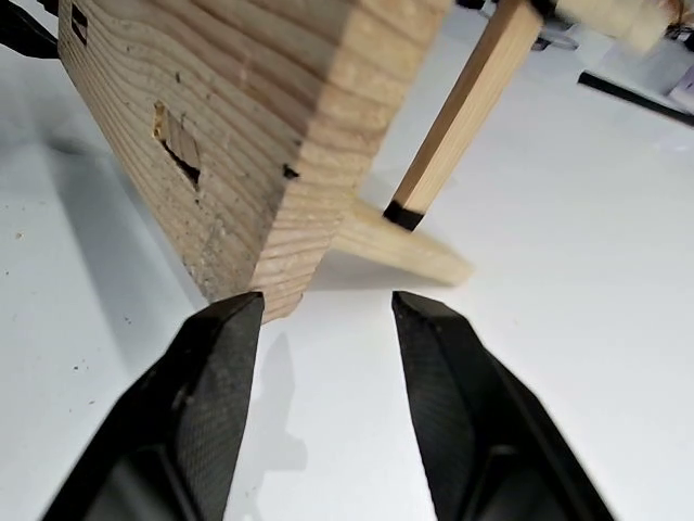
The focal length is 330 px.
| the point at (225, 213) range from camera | 111 millimetres. |
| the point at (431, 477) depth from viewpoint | 74 millimetres. |
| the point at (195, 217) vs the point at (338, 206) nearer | The point at (338, 206). |
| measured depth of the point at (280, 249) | 104 millimetres. |
